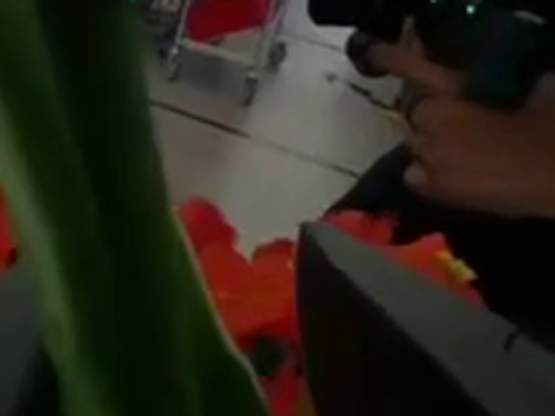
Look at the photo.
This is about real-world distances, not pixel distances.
How long would a straight line from point (356, 276) to point (30, 238) be?
~3.7 cm

Estimate the distance that separates point (452, 316) and point (73, 276).
~3.6 cm

How far back from the lens is point (30, 238)?
~6.6 cm

